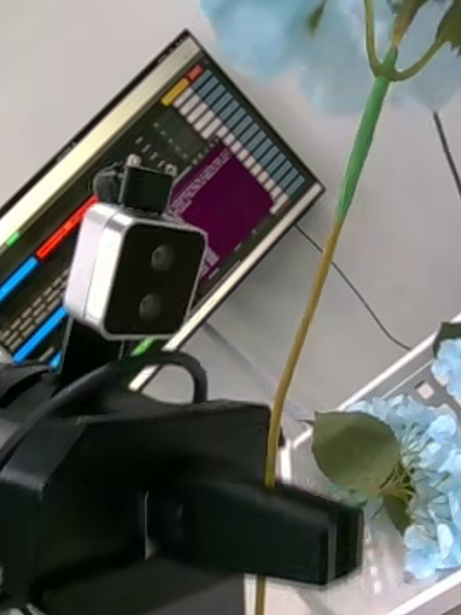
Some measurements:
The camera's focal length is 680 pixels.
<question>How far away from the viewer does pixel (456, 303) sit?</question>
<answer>Pixel (456, 303) sits 238.8 cm from the camera.</answer>
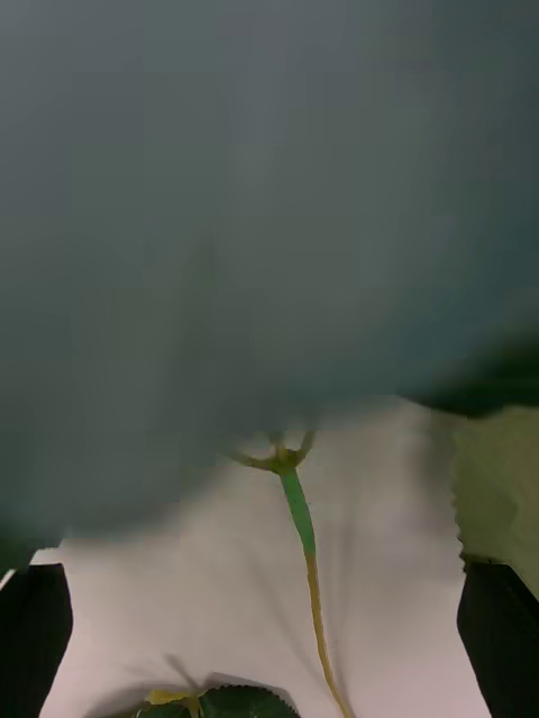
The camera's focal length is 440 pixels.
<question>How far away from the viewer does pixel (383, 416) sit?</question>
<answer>Pixel (383, 416) sits 12.5 cm from the camera.</answer>
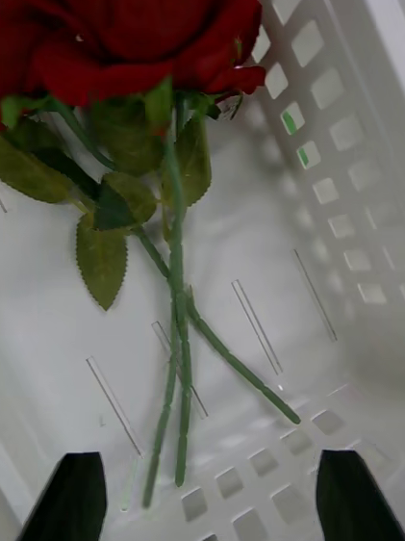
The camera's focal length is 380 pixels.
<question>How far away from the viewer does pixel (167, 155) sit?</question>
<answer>Pixel (167, 155) sits 19.8 cm from the camera.</answer>
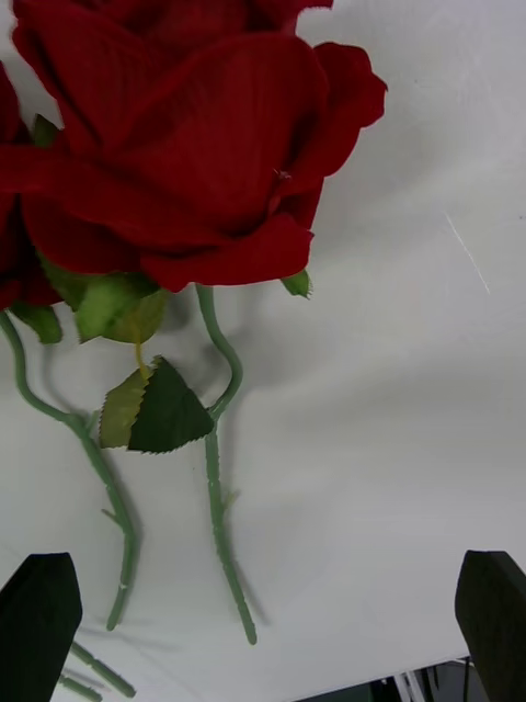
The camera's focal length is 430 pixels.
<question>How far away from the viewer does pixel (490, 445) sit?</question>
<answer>Pixel (490, 445) sits 19.3 cm from the camera.</answer>
